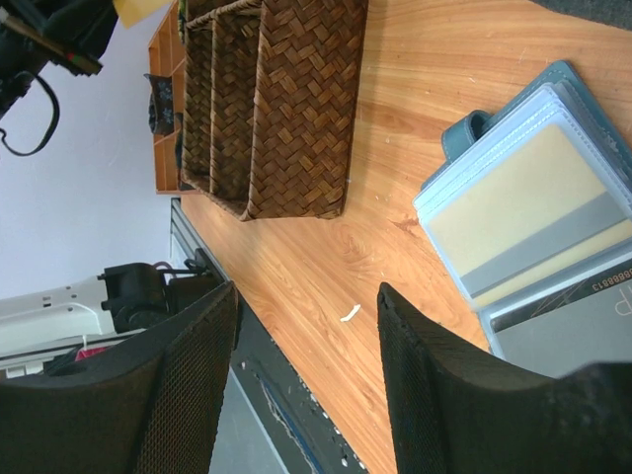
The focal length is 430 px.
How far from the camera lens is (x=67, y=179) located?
754 millimetres

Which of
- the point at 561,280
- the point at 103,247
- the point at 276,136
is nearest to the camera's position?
the point at 561,280

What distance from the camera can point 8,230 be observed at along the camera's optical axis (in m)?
0.74

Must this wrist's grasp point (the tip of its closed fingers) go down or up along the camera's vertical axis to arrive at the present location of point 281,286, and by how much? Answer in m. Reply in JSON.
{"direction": "down", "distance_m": 0.034}

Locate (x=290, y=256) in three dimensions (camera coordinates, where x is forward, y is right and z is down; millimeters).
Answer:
(429, -25, 19)

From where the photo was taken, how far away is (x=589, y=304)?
0.17m

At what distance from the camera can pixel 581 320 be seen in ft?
0.58

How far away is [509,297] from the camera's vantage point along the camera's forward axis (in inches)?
8.10

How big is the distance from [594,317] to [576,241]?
0.108ft

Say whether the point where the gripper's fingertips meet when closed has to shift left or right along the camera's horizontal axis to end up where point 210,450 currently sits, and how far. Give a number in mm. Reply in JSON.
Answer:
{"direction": "left", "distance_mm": 24}

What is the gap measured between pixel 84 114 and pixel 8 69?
0.45 metres

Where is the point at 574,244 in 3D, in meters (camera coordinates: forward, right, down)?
(0.174, 0.108, 0.003)

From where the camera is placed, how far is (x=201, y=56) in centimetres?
42.1

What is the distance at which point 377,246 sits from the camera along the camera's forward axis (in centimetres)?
30.7

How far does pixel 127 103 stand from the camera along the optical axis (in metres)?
0.75

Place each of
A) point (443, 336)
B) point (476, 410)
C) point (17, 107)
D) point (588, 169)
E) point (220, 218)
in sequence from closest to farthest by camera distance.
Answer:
point (476, 410), point (443, 336), point (588, 169), point (220, 218), point (17, 107)

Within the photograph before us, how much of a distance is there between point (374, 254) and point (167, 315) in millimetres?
366

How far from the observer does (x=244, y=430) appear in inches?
22.71

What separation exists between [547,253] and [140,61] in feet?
2.47

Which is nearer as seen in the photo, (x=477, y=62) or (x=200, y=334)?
(x=200, y=334)

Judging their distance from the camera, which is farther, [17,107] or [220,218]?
[17,107]

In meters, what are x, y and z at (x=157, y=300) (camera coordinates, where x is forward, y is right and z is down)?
(0.564, -0.210, 0.084)

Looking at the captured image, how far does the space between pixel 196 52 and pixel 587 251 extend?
38.8 centimetres

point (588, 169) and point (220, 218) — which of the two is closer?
point (588, 169)

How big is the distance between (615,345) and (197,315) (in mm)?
163

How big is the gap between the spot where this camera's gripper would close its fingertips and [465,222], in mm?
107

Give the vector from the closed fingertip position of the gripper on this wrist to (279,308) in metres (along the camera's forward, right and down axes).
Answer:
(0.314, -0.036, 0.059)
